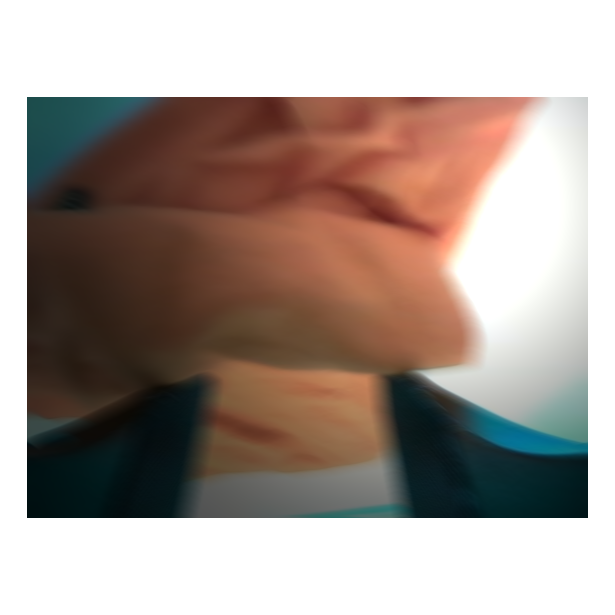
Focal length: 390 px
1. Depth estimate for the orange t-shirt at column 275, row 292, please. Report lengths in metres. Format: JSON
{"estimate_m": 0.109}
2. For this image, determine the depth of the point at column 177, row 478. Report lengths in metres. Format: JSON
{"estimate_m": 0.106}
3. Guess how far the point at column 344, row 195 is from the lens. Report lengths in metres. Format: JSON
{"estimate_m": 0.121}
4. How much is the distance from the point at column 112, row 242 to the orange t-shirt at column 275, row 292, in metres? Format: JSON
{"estimate_m": 0.044}
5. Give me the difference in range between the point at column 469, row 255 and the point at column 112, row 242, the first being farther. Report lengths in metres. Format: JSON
{"estimate_m": 0.083}
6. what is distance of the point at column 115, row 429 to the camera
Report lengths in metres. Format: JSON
{"estimate_m": 0.079}
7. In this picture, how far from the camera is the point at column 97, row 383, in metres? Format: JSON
{"estimate_m": 0.110}
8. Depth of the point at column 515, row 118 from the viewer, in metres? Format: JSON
{"estimate_m": 0.114}
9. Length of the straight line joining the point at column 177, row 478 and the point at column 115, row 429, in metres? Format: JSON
{"estimate_m": 0.035}
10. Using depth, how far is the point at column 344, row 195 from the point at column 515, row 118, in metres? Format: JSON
{"estimate_m": 0.053}
